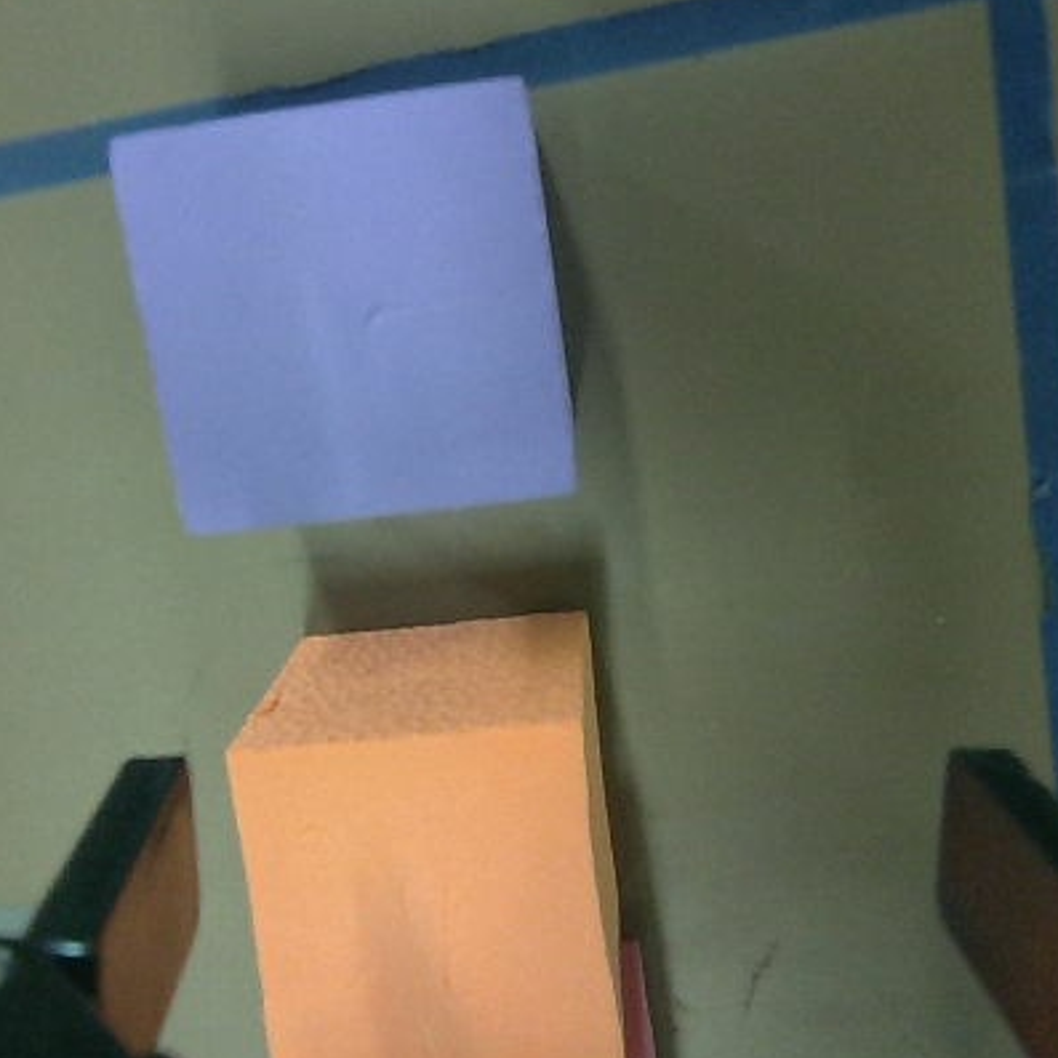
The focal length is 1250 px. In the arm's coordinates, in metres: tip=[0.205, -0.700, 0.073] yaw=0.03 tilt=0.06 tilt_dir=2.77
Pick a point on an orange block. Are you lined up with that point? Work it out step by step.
Orange block: at (417, 776)
Going straight down, the gripper lands at: (570, 582)
Error right in the picture ≈ -0.025 m
Error up in the picture ≈ -0.017 m
Picture right, in the arm's axes = (cos(yaw), sin(yaw)) = (cos(0.03), sin(0.03)) = (1.000, 0.030)
Picture up, in the arm's axes = (-sin(yaw), cos(yaw)) = (-0.030, 1.000)
Move = error right * picture right + error up * picture up = -0.025 * (1.000, 0.030) + (-0.017) * (-0.030, 1.000) = (-0.024, -0.018) m
New position = tip + move = (0.205, -0.700) + (-0.024, -0.018) = (0.181, -0.718) m
Distance to move = sqrt((-0.024)^2 + (-0.018)^2) = 0.030 m
Lined up (within 0.02 m)? 0.030 >= 0.02, so no
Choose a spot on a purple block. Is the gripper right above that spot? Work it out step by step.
Purple block: at (339, 262)
Going straight down, the gripper lands at: (570, 582)
Error right in the picture ≈ -0.033 m
Error up in the picture ≈ 0.065 m
Picture right, in the arm's axes = (cos(yaw), sin(yaw)) = (cos(0.03), sin(0.03)) = (1.000, 0.030)
Picture up, in the arm's axes = (-sin(yaw), cos(yaw)) = (-0.030, 1.000)
Move = error right * picture right + error up * picture up = -0.033 * (1.000, 0.030) + 0.065 * (-0.030, 1.000) = (-0.035, 0.064) m
New position = tip + move = (0.205, -0.700) + (-0.035, 0.064) = (0.170, -0.636) m
Distance to move = sqrt((-0.035)^2 + 0.064^2) = 0.073 m
Lined up (within 0.02 m)? 0.073 >= 0.02, so no
